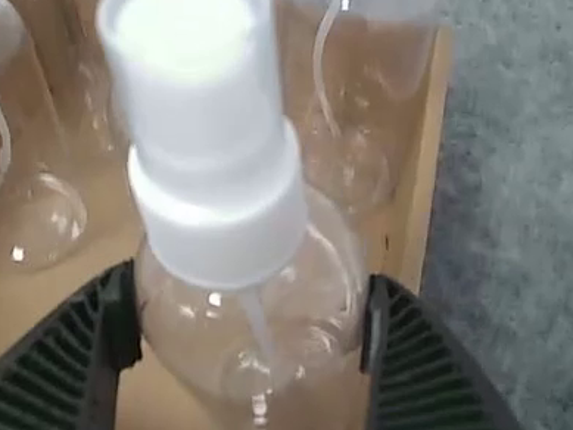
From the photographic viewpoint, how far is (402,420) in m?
0.093

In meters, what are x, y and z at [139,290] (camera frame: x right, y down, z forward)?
(-0.027, 0.014, 0.119)

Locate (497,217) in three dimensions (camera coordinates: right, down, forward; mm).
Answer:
(76, 0, 250)

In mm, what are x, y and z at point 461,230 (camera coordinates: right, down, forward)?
(63, 5, 246)

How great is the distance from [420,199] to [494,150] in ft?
0.312

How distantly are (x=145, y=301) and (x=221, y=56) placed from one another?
6.1 cm

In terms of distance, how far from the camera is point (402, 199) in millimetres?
217

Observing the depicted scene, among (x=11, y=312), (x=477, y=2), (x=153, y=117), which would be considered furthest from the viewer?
(x=477, y=2)

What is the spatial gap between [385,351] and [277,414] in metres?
0.031

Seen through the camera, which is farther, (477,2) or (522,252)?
(477,2)

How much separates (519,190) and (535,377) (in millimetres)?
72

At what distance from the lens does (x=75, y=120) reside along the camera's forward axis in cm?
26.0

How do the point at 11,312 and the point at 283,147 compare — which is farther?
the point at 11,312

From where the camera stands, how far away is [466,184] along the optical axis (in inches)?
10.13

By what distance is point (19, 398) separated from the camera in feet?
0.303

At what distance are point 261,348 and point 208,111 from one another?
5.4 centimetres

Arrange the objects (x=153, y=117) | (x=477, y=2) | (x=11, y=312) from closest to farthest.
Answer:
1. (x=153, y=117)
2. (x=11, y=312)
3. (x=477, y=2)

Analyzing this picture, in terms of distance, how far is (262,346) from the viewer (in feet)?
0.376

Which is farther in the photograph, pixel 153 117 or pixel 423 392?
pixel 423 392

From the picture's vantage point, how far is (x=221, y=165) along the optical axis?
0.080 m

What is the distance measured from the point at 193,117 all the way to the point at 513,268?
189mm

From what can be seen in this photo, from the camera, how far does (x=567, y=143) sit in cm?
27.1

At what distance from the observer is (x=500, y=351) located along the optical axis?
0.221m
